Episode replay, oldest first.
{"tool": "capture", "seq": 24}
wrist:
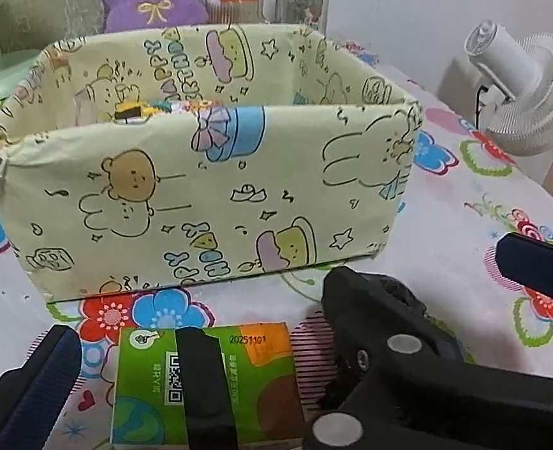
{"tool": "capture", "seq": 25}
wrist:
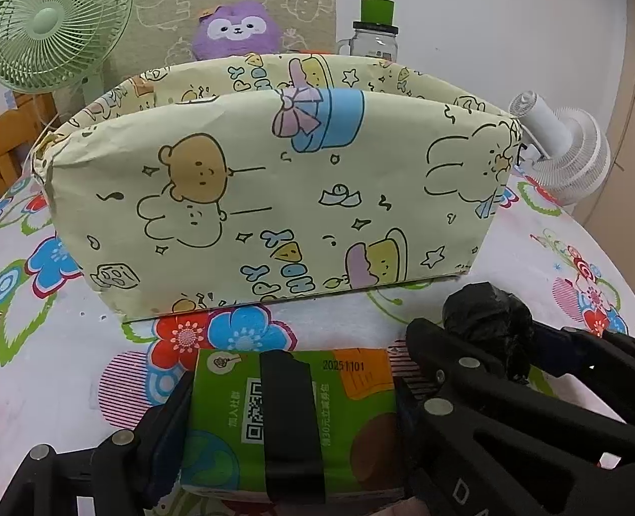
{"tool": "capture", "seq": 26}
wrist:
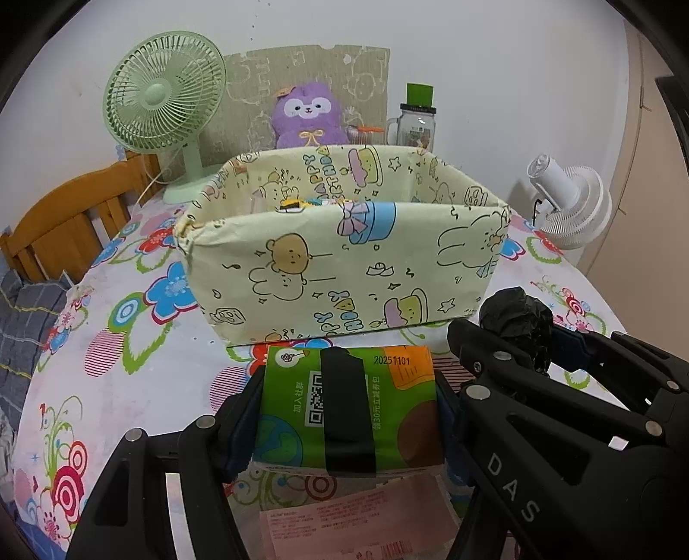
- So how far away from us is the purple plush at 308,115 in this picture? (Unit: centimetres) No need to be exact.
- 43 centimeters
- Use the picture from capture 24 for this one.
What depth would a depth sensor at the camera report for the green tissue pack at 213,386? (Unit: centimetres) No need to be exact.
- 14 centimeters
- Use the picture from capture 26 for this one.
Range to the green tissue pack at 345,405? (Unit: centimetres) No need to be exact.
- 9 centimeters
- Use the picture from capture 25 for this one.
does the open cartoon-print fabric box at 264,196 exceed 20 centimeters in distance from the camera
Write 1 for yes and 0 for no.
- 0
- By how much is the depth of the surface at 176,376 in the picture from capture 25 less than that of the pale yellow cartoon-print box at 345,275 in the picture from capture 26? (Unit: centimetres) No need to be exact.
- 3 centimeters
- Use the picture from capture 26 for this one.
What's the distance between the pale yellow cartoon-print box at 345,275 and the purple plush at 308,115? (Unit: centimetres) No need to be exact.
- 43 centimeters
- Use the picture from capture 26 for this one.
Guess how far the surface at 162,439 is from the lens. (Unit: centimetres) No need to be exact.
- 6 centimeters
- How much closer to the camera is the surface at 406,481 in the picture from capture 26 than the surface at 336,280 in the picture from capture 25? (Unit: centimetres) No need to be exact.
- 5 centimeters
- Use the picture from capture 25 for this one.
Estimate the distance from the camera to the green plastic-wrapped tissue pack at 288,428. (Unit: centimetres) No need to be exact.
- 9 centimeters
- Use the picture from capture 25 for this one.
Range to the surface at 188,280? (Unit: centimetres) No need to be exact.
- 12 centimeters
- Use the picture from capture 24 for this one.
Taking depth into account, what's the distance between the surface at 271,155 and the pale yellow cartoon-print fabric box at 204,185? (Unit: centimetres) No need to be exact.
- 3 centimeters
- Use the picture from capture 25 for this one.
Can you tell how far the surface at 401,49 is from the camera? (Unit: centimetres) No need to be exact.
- 53 centimeters
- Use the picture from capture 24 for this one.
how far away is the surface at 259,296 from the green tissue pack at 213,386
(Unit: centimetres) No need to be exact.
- 7 centimeters
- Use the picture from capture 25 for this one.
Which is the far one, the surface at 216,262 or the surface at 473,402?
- the surface at 216,262
